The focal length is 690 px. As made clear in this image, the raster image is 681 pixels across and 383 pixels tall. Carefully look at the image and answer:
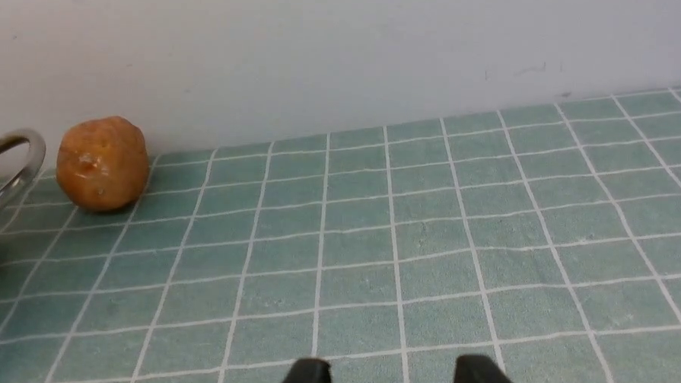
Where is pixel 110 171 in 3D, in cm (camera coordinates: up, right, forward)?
(1.4, -16.5, 50.5)

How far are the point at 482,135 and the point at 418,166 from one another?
6.5 centimetres

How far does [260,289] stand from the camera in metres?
0.42

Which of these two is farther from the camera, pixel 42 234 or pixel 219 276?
pixel 42 234

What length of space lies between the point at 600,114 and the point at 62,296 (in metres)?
0.42

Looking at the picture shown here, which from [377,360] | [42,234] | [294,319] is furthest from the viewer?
[42,234]

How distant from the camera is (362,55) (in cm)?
55.9

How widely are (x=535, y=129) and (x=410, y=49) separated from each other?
118mm

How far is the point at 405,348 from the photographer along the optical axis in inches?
14.04

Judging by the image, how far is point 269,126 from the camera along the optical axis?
59.7 centimetres

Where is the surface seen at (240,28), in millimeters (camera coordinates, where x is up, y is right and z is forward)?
(126, -77, 549)

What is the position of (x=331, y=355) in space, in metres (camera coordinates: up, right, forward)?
(-0.087, -0.005, 0.360)

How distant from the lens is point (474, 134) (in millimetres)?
553

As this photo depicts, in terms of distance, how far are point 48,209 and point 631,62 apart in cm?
48.3

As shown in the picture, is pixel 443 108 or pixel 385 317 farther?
pixel 443 108

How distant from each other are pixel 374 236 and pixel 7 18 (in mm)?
334

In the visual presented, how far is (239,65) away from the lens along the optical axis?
566mm

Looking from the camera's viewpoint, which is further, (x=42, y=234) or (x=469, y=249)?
(x=42, y=234)

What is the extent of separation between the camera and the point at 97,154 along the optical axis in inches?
19.82

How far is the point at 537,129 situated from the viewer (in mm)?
544

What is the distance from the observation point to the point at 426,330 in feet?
1.20

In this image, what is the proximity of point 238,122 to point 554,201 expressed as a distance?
27.7 cm

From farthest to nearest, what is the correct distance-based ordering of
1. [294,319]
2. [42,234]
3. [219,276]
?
[42,234] > [219,276] > [294,319]
